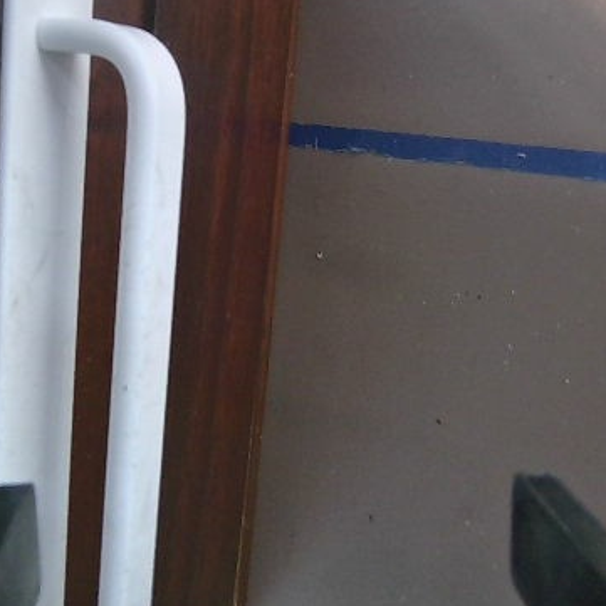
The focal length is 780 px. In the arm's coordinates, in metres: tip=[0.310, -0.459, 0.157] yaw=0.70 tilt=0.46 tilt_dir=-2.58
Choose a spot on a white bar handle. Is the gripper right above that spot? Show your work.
White bar handle: pixel (49, 29)
Where the gripper would land: (426, 344)
Error right in the picture ~ -0.044 m
Error up in the picture ~ 0.097 m
Picture right, in the arm's axes = (cos(yaw), sin(yaw)) = (cos(0.70), sin(0.70)) = (0.765, 0.644)
Picture up, in the arm's axes = (-sin(yaw), cos(yaw)) = (-0.644, 0.765)
Move = error right * picture right + error up * picture up = -0.044 * (0.765, 0.644) + 0.097 * (-0.644, 0.765) = (-0.096, 0.046) m
Goal = tip + move = (0.310, -0.459) + (-0.096, 0.046) = (0.214, -0.413) m
Length of the move = sqrt((-0.096)**2 + 0.046**2) = 0.106 m
Lined up (within 0.02 m)? 0.106 >= 0.02, so no
